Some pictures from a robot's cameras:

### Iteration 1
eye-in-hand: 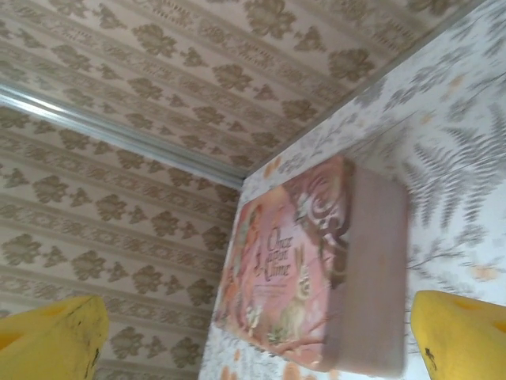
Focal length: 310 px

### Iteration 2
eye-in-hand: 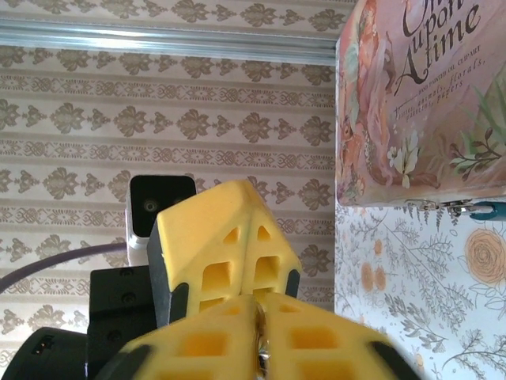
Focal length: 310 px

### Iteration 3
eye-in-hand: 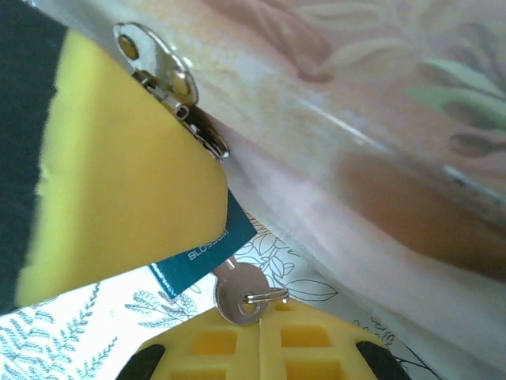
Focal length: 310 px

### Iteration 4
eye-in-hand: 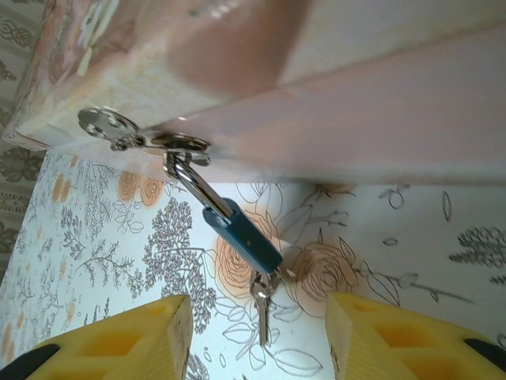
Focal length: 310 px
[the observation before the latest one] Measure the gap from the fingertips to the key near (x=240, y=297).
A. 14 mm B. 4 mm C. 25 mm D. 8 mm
C.
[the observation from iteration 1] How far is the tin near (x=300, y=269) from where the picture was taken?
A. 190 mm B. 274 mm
B.

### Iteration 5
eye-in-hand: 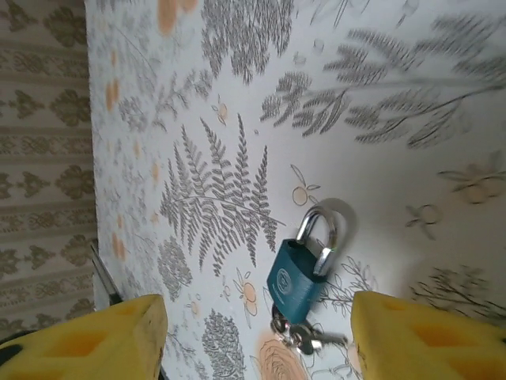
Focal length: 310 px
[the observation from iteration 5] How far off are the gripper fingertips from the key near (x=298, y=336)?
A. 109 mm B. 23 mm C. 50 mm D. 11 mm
C.
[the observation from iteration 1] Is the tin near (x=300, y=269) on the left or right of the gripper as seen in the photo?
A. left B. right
B.
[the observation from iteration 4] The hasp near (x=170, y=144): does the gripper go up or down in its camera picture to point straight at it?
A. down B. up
B.
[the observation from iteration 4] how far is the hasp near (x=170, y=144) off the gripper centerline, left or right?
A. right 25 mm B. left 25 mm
B.
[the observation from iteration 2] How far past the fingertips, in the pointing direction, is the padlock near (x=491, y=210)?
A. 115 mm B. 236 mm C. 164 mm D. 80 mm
D.
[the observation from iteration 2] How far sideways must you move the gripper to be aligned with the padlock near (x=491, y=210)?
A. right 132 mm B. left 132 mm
A.
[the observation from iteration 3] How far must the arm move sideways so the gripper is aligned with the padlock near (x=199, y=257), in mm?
left 13 mm
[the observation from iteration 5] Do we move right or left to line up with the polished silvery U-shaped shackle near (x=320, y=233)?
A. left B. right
B.
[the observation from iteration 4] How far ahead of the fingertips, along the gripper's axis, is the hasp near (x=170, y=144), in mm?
13 mm
